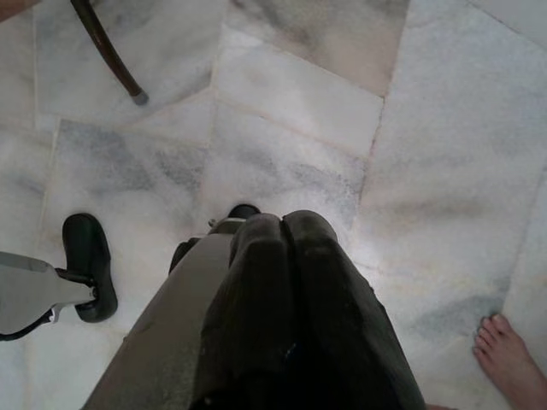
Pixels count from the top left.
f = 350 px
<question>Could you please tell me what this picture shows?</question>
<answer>It is a view looking down past a dark gripper at a pale, marble-like tiled floor, with a bare foot and some dark-footed equipment around the edges.</answer>
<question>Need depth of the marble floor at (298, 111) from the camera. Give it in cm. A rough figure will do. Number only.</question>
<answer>60</answer>
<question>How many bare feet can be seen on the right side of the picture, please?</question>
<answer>There is one bare foot.</answer>
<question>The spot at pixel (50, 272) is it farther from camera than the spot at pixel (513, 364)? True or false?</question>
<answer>false</answer>
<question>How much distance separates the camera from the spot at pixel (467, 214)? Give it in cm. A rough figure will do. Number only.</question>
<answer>62</answer>
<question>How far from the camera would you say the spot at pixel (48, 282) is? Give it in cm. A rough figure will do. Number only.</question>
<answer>45</answer>
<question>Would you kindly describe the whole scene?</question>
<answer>The camera points down at a floor of pale stone tiles with grey and brownish markings, and a dark gripper reaches in from the bottom. On the left is a grey part with a rounded black piece at its end, and a thin, dark brown leg with a grey tip comes in at the top left. Part of a person's bare foot is visible at the lower right.</answer>
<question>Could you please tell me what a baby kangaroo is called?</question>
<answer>A joey.</answer>
